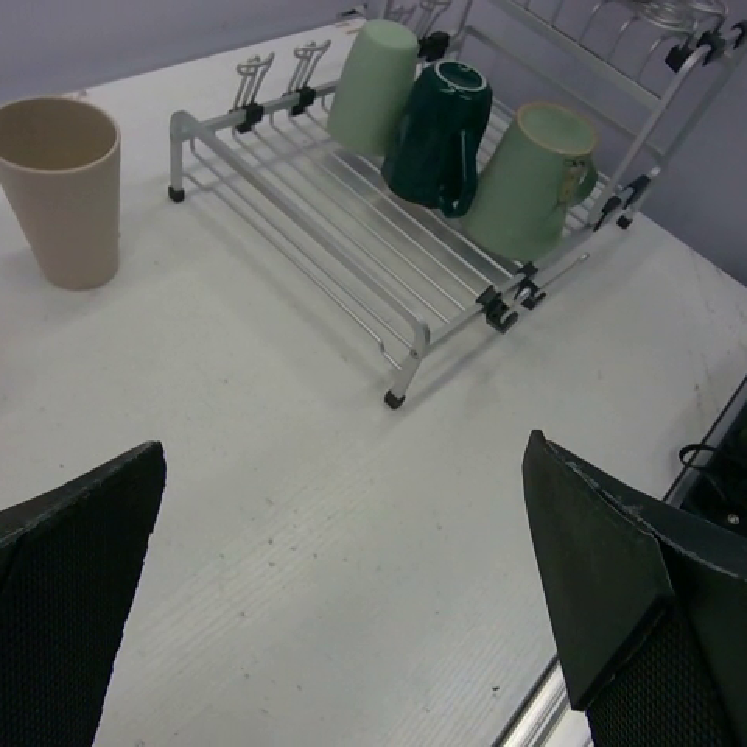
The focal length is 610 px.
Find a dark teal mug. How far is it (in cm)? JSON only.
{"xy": [430, 167], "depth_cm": 55.1}
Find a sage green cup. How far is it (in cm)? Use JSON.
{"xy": [540, 171], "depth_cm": 50.8}
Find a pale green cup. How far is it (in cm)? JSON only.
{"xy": [377, 73], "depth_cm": 55.2}
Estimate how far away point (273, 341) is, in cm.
51.1
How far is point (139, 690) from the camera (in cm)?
34.7
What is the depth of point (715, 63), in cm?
58.8
